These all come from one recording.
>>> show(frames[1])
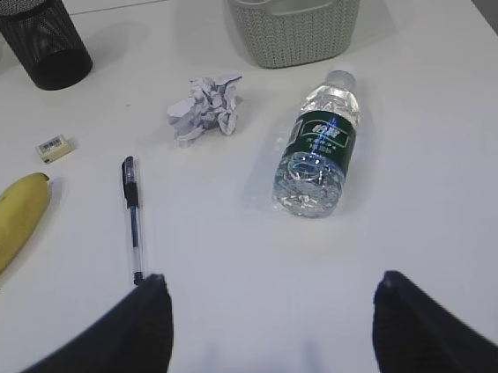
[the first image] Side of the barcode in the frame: left.
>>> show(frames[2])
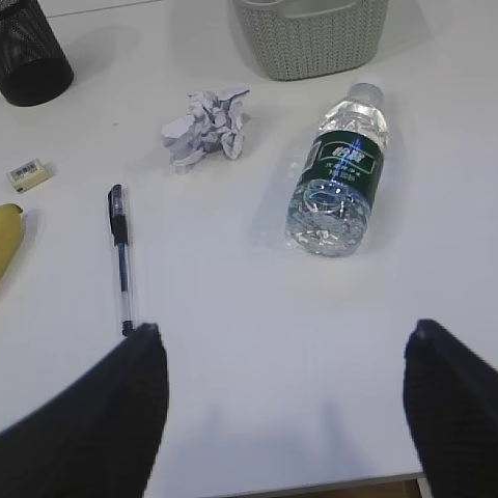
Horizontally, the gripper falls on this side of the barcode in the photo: right
